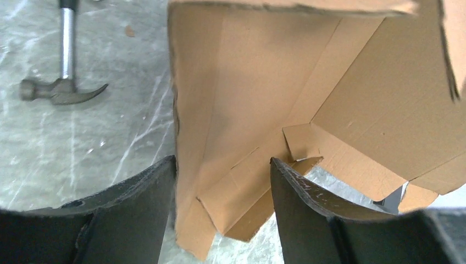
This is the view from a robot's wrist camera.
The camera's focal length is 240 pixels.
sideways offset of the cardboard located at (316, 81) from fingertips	right 4 in
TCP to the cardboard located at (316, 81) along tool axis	6 in
